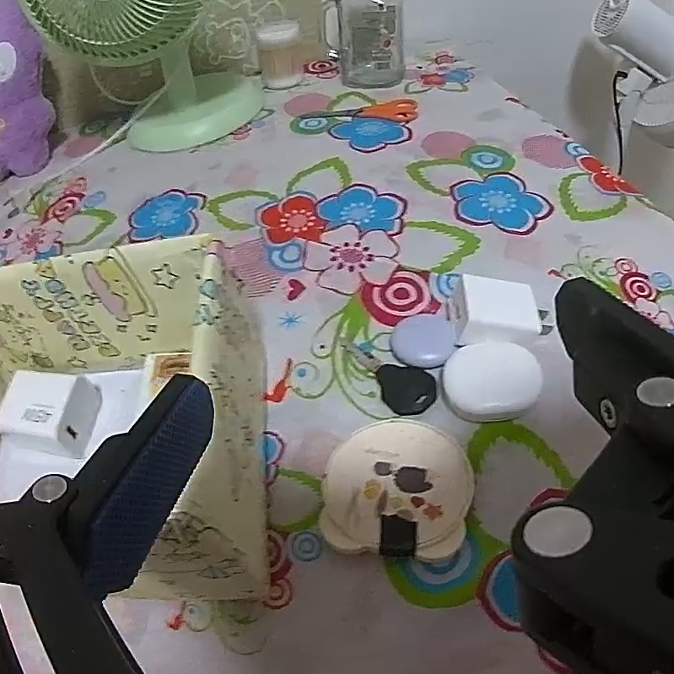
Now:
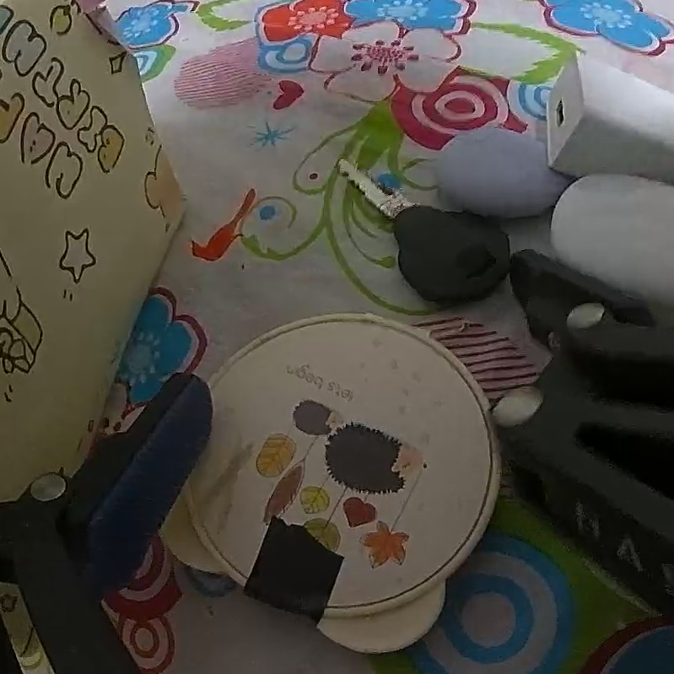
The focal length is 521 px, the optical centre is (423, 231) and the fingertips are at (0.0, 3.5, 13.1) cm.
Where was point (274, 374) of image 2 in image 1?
[358, 454]
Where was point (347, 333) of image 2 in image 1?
[386, 429]
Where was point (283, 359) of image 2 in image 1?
[360, 446]
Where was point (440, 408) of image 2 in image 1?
[438, 452]
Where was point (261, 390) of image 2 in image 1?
[354, 462]
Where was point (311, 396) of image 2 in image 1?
[379, 460]
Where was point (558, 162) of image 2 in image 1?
[457, 340]
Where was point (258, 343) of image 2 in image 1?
[347, 441]
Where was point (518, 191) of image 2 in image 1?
[437, 354]
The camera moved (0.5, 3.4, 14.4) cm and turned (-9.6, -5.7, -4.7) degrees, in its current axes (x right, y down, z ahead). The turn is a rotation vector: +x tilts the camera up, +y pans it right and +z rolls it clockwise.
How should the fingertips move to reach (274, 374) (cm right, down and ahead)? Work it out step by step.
Same point in image 1: (358, 454)
Lens distortion: too large to triangulate
Estimated depth ~ 11.8 cm
Right of the camera ~ -3.6 cm
Down from the camera ~ 3.5 cm
From the fingertips = (right, down, depth) - fingertips = (-3.6, 3.5, 11.8) - (0.0, 3.5, 13.1) = (-3.6, 0.0, -1.3) cm
Between the fingers? maybe
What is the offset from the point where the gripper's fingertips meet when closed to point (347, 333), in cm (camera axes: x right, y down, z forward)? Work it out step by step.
Same point in image 1: (386, 429)
Lens distortion: too large to triangulate
Estimated depth ~ 12.5 cm
Right of the camera = (x - centre x) * depth / focal length = (347 - 423) * 12.5 / 521 = -1.8 cm
Down from the camera = (y - centre y) * depth / focal length = (333 - 231) * 12.5 / 521 = 2.4 cm
From the fingertips = (right, down, depth) - fingertips = (-1.8, 2.4, 12.5) - (0.0, 3.5, 13.1) = (-1.8, -1.1, -0.6) cm
Between the fingers? maybe
